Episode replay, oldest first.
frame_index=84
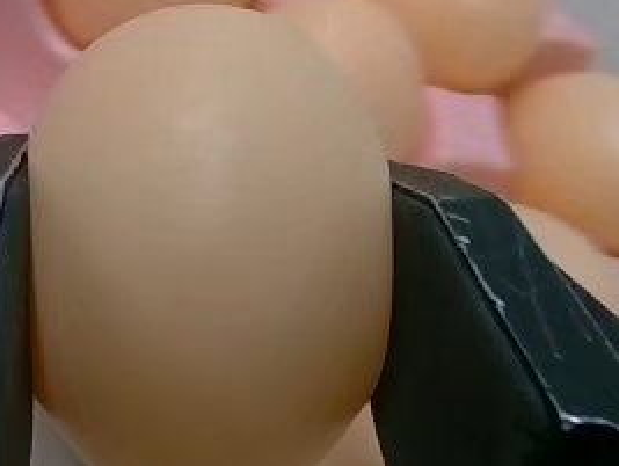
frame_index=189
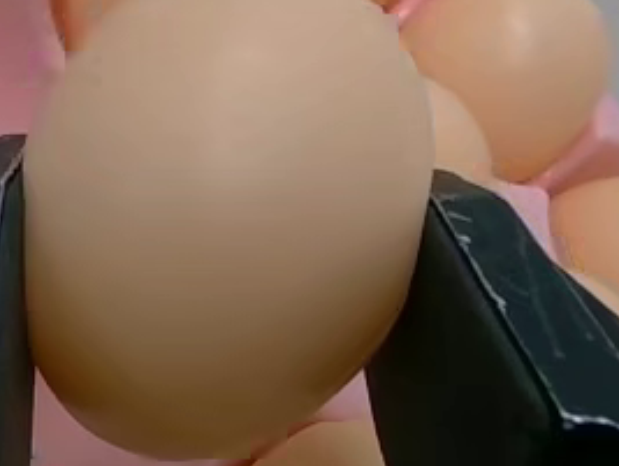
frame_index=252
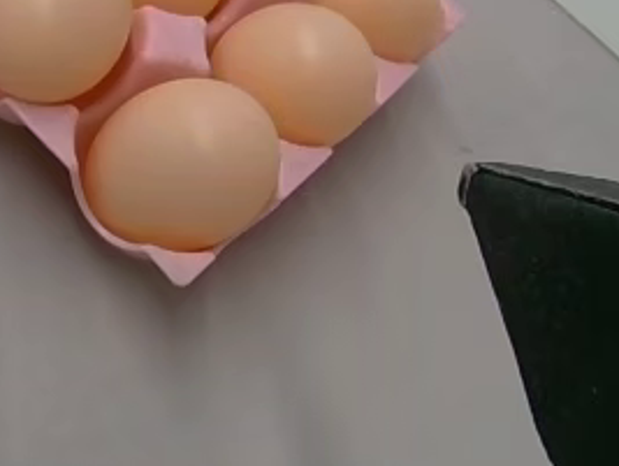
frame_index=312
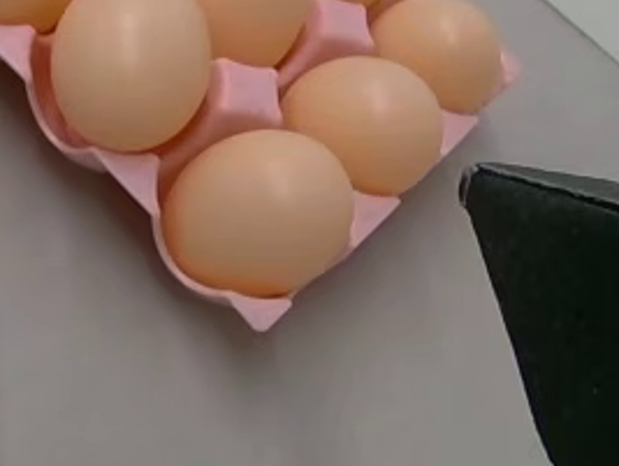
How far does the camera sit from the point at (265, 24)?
Approx. 24.4 centimetres
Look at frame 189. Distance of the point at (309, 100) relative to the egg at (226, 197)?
Approx. 1.1 centimetres
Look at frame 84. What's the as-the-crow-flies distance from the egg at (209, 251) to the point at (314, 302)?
Approx. 1.0 centimetres
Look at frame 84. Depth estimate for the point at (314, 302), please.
Approx. 8.3 centimetres
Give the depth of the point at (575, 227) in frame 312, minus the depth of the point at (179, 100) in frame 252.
-11.6 centimetres
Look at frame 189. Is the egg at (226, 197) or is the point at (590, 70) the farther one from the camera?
The point at (590, 70)
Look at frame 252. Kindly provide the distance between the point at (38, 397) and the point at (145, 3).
Approx. 10.1 centimetres
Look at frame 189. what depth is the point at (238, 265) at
Approx. 7.4 centimetres
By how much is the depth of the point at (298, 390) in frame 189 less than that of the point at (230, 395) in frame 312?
14.3 centimetres
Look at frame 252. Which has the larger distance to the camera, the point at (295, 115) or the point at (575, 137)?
The point at (575, 137)
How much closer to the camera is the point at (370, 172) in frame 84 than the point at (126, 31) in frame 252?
11.7 centimetres
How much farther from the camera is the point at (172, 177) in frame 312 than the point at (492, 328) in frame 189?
15.0 centimetres
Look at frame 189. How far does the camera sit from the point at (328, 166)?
Approx. 7.6 centimetres
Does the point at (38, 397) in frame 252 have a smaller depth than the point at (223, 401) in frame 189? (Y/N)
N
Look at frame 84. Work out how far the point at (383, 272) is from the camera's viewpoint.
Approx. 8.9 centimetres
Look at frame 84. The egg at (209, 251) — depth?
Approx. 7.9 centimetres
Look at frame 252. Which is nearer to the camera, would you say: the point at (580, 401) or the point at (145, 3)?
The point at (580, 401)
